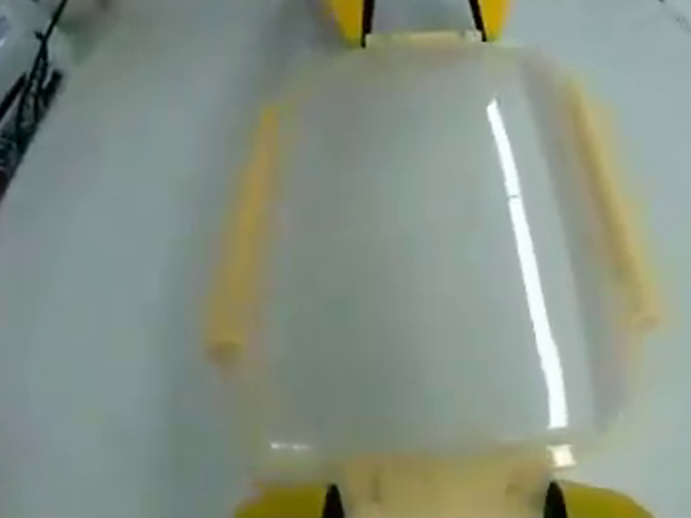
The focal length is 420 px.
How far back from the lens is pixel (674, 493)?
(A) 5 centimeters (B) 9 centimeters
(B) 9 centimeters
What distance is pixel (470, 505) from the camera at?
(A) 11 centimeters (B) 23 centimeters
(A) 11 centimeters
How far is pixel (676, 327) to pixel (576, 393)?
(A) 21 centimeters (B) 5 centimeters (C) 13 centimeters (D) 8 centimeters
(B) 5 centimeters
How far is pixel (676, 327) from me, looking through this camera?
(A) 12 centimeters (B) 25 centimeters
(A) 12 centimeters
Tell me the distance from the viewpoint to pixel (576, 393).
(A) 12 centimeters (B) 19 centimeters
(A) 12 centimeters
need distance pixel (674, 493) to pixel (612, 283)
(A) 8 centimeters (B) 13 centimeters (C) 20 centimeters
(A) 8 centimeters
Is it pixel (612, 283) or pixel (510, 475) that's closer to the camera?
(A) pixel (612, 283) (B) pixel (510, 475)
(B) pixel (510, 475)
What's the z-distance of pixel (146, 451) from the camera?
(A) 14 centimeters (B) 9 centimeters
(A) 14 centimeters
